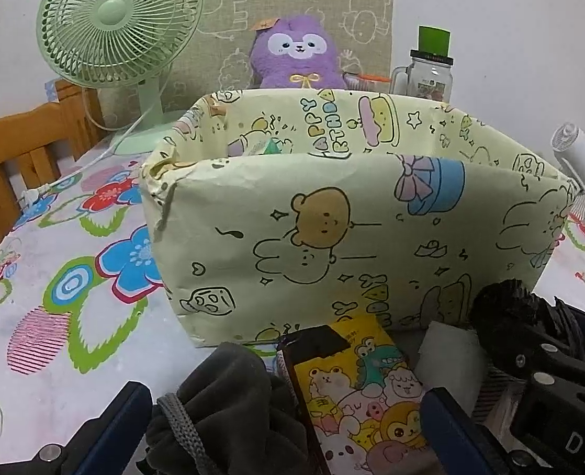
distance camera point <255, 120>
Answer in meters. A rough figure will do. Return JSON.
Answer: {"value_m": 0.23}
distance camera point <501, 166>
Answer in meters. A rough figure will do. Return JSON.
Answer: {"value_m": 0.17}
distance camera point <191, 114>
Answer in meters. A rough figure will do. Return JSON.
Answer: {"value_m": 0.17}
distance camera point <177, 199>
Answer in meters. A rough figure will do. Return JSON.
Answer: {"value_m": 0.10}
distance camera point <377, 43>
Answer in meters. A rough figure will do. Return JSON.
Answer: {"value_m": 0.52}
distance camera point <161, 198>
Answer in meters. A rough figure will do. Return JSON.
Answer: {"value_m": 0.09}
